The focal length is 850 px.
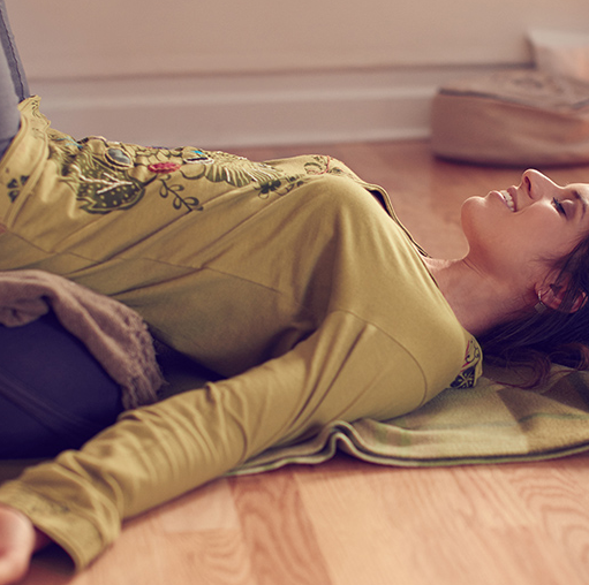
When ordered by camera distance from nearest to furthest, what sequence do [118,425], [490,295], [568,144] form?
1. [118,425]
2. [490,295]
3. [568,144]

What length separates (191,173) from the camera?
1329mm

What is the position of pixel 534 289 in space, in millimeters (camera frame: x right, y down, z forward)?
(407, -5, 1453)

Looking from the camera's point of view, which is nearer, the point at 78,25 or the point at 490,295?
the point at 490,295

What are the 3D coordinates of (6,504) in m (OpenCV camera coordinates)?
(-0.33, 0.24, 0.97)

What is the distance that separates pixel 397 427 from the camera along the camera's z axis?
4.27ft

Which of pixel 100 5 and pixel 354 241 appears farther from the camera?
pixel 100 5

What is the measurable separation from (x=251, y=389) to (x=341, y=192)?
35 centimetres

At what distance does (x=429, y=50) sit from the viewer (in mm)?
3521

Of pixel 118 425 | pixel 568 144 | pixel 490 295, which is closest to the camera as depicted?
pixel 118 425

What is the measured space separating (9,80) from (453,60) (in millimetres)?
2611

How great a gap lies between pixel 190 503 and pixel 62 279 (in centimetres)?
36

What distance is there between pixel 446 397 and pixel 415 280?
27 cm

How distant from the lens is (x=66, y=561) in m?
1.00

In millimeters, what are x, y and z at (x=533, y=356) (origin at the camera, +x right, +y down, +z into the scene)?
(419, 112, 1502)

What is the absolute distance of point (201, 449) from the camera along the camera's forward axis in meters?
1.09

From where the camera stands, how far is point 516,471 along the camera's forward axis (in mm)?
1251

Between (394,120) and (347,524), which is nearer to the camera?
(347,524)

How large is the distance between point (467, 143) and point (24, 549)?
2.54 meters

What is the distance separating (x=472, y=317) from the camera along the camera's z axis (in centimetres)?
147

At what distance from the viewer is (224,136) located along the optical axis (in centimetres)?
340

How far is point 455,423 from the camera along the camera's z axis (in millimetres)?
1353

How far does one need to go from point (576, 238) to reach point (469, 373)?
11.2 inches
